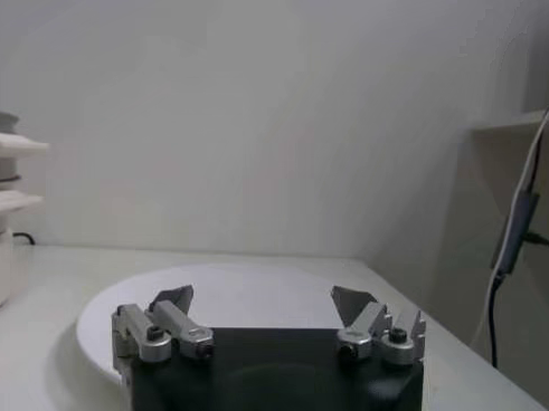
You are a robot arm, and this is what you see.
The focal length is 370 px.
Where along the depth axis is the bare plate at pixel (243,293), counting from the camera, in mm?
Around 488 mm.
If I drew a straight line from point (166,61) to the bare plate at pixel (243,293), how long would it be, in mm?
It's about 442 mm.
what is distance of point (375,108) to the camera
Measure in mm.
716 mm.
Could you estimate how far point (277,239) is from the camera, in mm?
Around 725 mm.
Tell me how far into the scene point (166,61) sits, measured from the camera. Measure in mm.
654 mm, roughly.
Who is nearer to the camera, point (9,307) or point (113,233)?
That would be point (9,307).
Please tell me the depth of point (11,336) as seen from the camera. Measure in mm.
About 343 mm from the camera.
